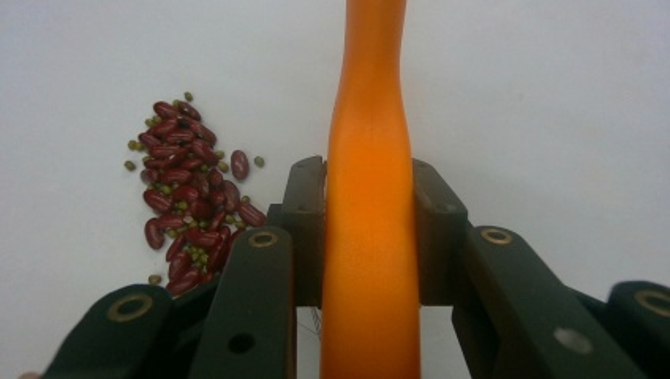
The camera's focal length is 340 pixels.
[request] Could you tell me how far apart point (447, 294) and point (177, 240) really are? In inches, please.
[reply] roughly 5.0 in
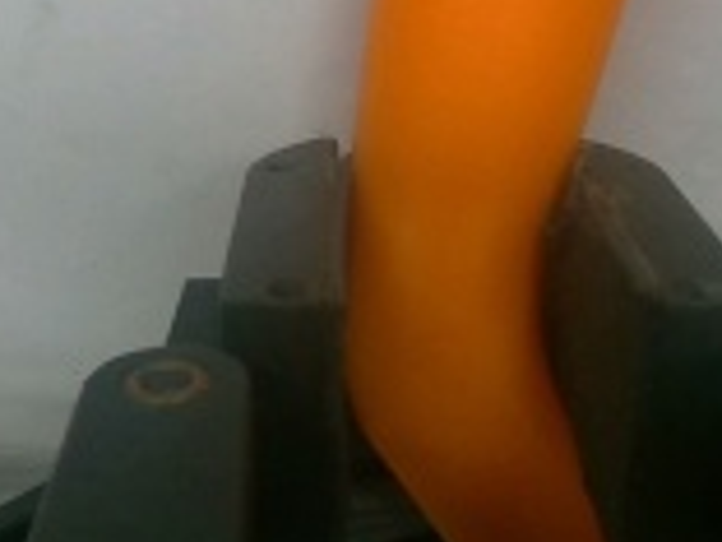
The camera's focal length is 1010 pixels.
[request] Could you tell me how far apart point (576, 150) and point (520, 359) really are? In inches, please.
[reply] roughly 0.8 in
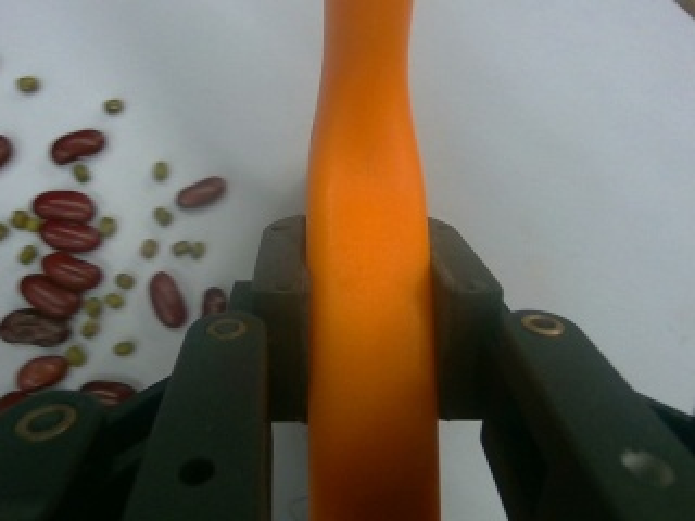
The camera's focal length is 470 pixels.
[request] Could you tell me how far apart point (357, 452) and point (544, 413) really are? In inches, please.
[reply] roughly 1.2 in
